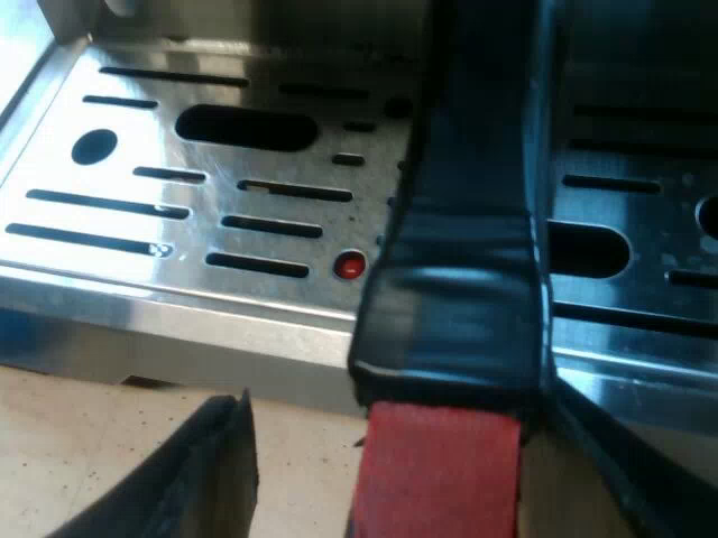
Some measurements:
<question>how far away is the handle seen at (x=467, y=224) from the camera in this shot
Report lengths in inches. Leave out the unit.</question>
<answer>3.9</answer>
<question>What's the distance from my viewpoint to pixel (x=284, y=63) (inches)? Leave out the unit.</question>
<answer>10.7</answer>
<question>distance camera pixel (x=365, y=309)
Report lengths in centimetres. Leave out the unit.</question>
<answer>9.5</answer>
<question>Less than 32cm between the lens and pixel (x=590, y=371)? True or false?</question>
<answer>True.</answer>
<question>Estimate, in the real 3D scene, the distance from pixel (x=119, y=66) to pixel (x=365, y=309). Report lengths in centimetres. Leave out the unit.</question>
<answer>23.2</answer>
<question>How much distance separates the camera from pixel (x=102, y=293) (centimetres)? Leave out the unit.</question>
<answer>23.0</answer>
